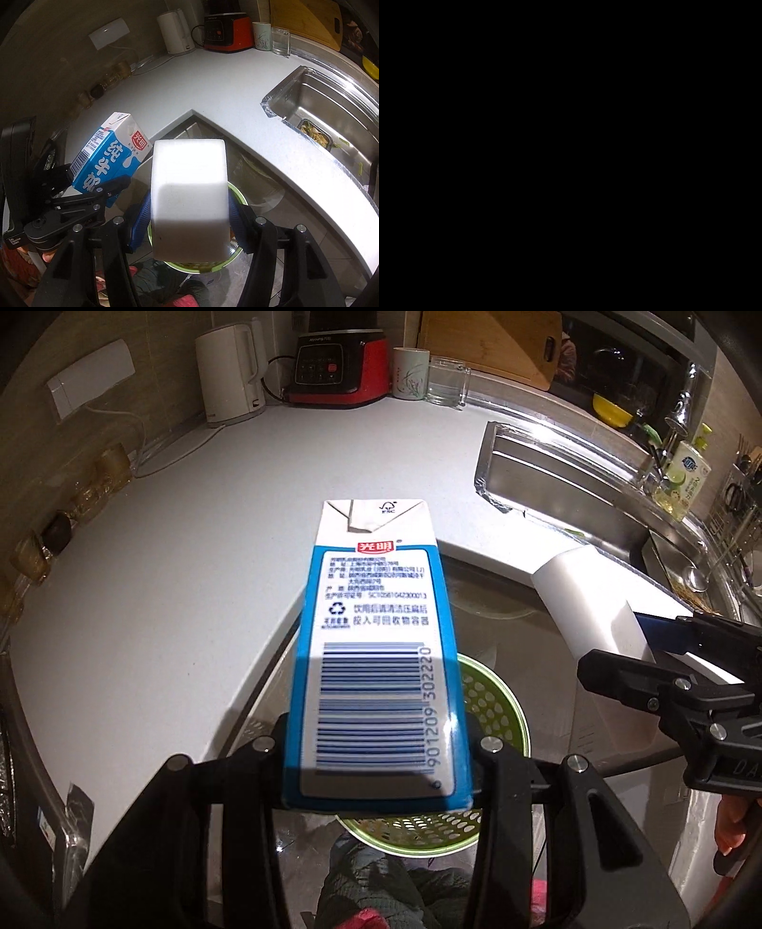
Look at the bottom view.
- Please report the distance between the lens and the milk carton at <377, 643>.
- The camera is 7.0 centimetres from the milk carton at <377, 643>.
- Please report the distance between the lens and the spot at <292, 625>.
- The camera is 23.7 centimetres from the spot at <292, 625>.
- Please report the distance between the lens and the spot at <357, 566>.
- The camera is 8.5 centimetres from the spot at <357, 566>.
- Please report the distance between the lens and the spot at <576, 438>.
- The camera is 50.6 centimetres from the spot at <576, 438>.
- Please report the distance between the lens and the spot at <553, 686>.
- The camera is 40.4 centimetres from the spot at <553, 686>.
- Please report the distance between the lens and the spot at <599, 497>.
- The camera is 51.8 centimetres from the spot at <599, 497>.
